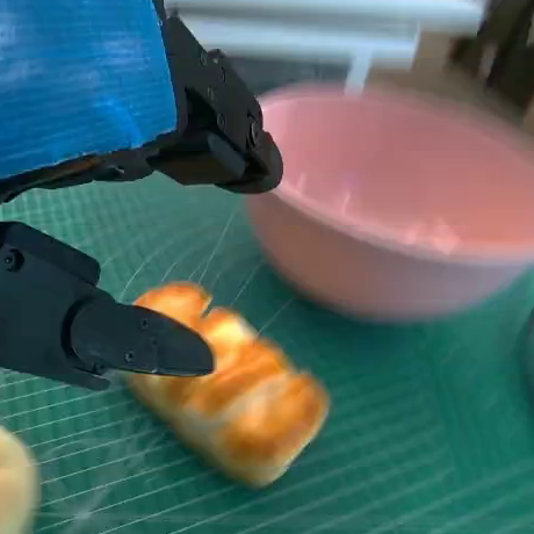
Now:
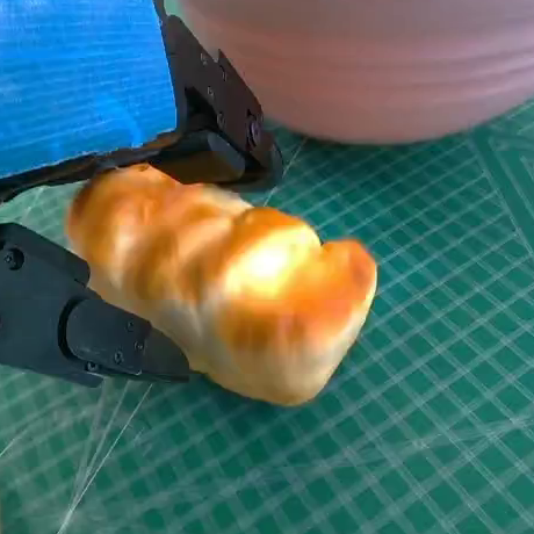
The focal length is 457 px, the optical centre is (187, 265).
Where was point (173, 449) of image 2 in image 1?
[168, 485]
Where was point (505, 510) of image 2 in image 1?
out of view
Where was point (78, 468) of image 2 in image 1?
[96, 482]
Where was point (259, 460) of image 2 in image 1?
[226, 506]
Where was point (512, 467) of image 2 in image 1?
out of view
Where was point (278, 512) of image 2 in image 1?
out of view
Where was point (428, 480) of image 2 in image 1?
out of view
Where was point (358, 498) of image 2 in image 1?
out of view
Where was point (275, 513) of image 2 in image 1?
out of view
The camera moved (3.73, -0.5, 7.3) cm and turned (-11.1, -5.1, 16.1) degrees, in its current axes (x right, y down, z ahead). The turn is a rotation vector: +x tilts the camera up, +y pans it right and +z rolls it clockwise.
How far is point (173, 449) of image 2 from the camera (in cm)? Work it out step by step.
Match in image 1: (168, 485)
Lens distortion: small
Without the rotation = (168, 485) rotated by (11.1, 5.1, -16.1) degrees = (254, 377)
Shift in x = 254 - 173 = 81 px
Pixels from centre = 254 - 187 = 67 px
Depth = (focal length × move right - pixels from centre × move ahead) / shift = (457 × 3.73 - 67 × 7.3) / 81 = (1704.61 - 489.1) / 81 = 1215.51 / 81 = 15.0 cm
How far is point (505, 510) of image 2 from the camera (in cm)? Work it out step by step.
Match in image 1: out of view, so can't triangulate
Depth by eye ≈ 12.6 cm
